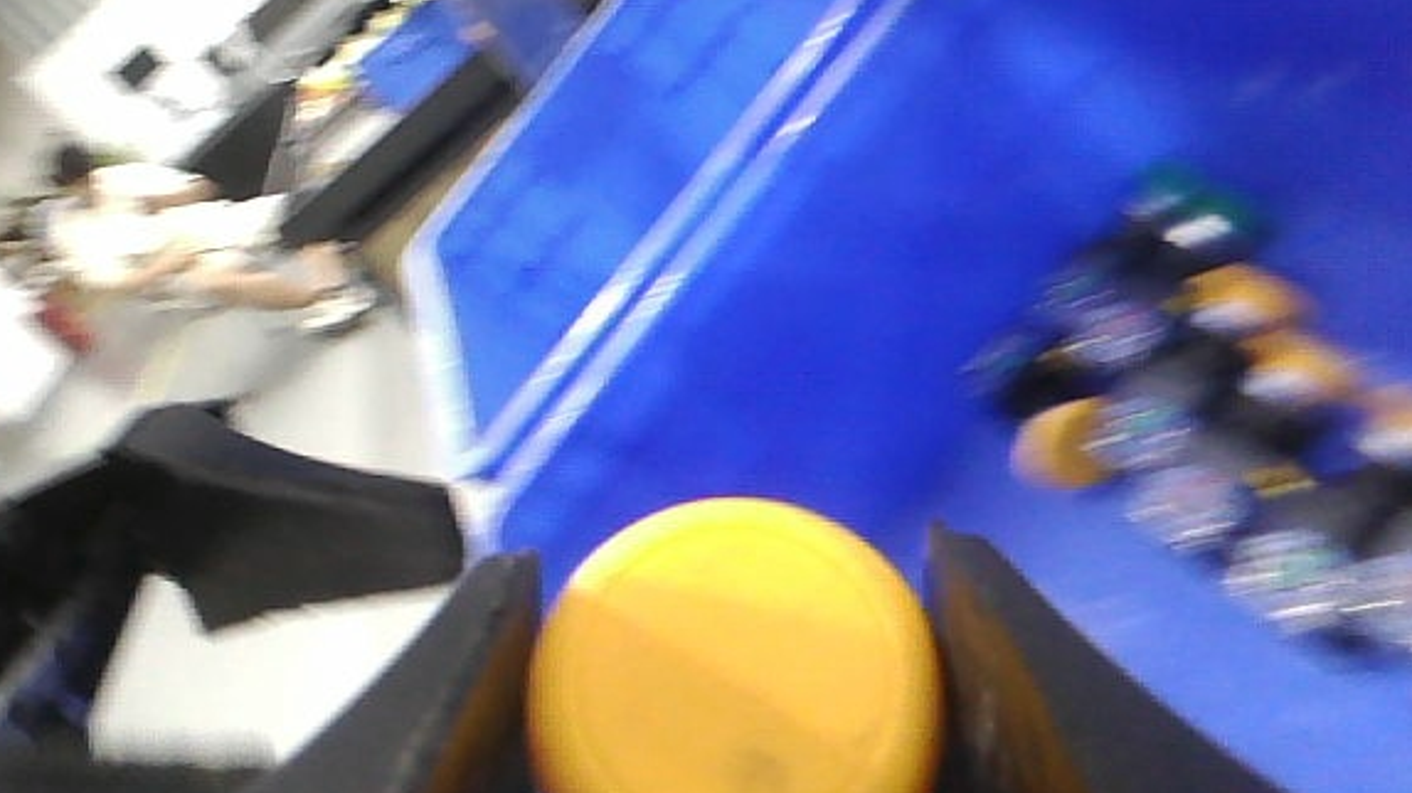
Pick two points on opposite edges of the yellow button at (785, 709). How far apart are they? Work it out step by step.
Physical size ≈ 3.5 cm
Opposite edges: (528, 709), (940, 709)
Apparent size = 940 - 528 = 412 px
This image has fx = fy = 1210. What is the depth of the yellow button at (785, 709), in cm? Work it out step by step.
Depth = focal length × physical size / apparent size = 1210 × 3.5 / 412 = 10.3 cm
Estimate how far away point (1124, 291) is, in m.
0.482
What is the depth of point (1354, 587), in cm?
35.2
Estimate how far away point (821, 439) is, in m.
0.519
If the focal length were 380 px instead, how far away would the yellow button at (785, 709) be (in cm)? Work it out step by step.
Depth = focal length × physical size / apparent size = 380 × 3.5 / 412 = 3.2 cm
